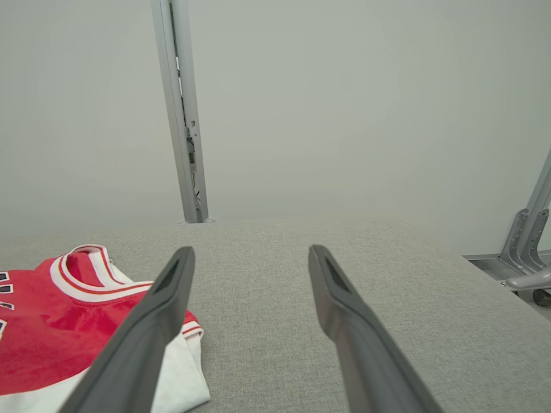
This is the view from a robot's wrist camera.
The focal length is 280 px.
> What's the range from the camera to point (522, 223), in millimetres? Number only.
935
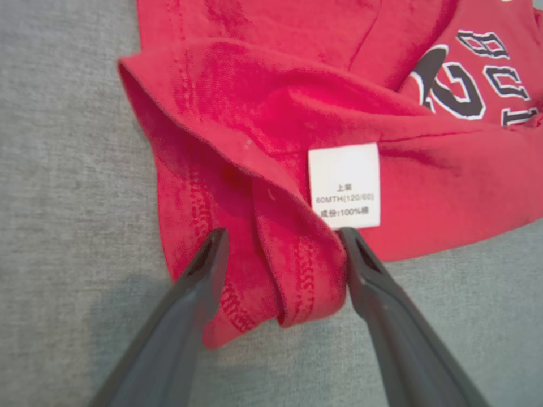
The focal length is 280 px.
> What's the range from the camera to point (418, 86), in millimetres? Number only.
140
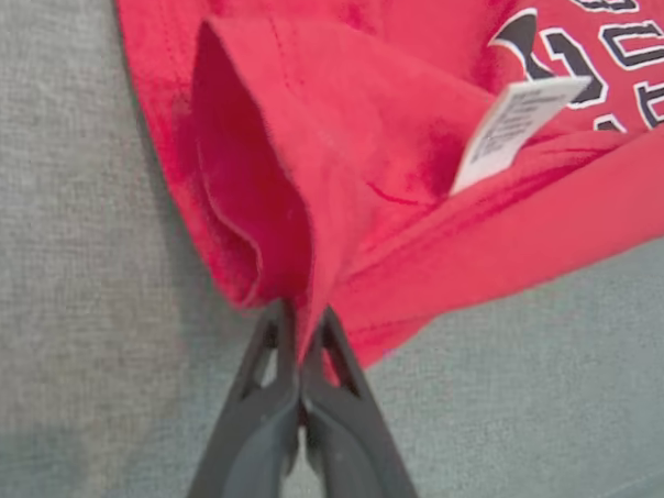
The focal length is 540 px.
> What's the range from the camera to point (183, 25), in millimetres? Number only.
157
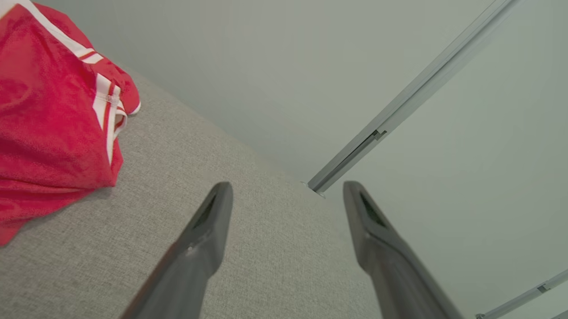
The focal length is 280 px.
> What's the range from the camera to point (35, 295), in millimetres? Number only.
147
